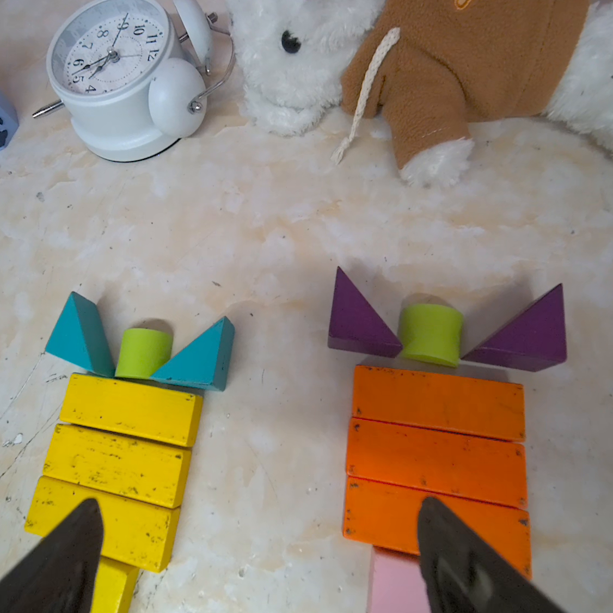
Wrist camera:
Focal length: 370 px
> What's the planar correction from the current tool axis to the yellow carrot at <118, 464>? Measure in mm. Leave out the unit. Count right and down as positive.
[-84, 88]
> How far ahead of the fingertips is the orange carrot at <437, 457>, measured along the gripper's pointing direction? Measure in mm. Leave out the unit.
83
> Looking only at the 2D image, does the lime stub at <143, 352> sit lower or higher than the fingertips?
higher
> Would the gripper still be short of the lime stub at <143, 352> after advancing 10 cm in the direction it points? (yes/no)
yes
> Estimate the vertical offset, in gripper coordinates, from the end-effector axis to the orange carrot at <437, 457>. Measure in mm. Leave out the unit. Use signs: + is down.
64
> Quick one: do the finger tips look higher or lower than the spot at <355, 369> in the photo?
lower
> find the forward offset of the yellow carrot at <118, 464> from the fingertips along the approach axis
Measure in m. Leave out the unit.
0.100
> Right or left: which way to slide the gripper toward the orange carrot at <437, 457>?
right
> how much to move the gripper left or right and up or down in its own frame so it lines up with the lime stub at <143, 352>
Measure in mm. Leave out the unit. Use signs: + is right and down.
[-74, 40]
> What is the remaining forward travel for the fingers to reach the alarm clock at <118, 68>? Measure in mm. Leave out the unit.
265
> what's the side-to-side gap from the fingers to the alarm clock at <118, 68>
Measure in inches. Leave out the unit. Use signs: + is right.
-4.2
